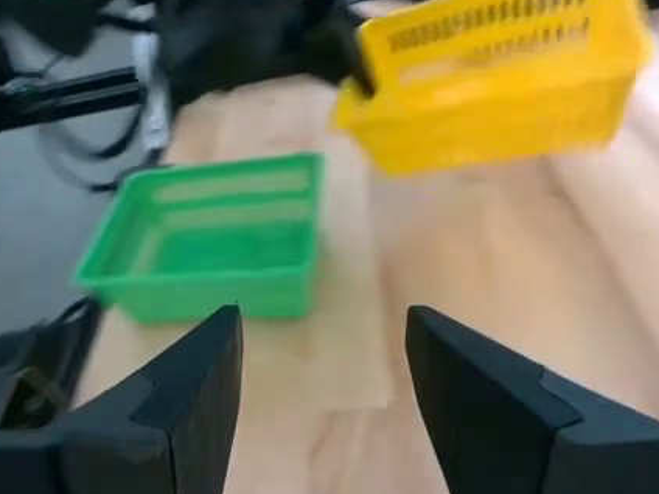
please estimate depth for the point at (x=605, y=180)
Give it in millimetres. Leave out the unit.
367
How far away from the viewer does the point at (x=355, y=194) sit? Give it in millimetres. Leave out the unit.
401
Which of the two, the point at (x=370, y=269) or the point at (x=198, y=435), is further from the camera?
point at (x=370, y=269)
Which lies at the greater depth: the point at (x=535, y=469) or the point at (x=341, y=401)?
point at (x=341, y=401)
